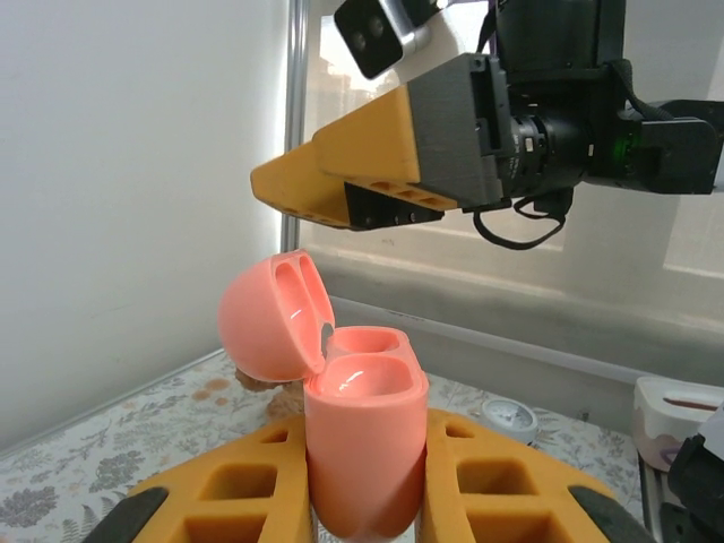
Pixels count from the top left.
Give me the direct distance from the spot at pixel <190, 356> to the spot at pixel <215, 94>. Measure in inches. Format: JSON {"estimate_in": 19.6}
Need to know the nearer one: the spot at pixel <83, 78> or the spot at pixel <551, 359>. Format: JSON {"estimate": "spot at pixel <83, 78>"}
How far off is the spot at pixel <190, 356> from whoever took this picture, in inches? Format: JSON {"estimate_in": 34.4}
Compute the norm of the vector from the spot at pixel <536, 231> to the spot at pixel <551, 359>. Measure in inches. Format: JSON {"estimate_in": 9.6}
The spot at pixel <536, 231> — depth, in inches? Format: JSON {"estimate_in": 32.1}
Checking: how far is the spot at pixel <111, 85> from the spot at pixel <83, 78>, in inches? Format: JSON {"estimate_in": 1.6}
